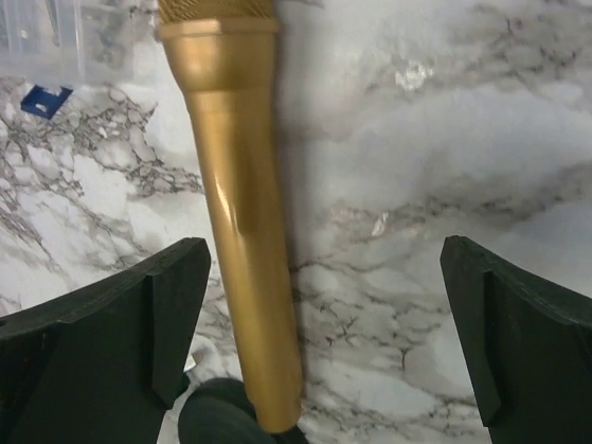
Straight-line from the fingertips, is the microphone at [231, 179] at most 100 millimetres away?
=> Yep
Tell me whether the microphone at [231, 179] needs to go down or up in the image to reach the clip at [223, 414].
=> Down
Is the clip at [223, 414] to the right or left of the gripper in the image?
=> Left
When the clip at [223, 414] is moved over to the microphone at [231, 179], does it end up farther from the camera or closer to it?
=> Closer
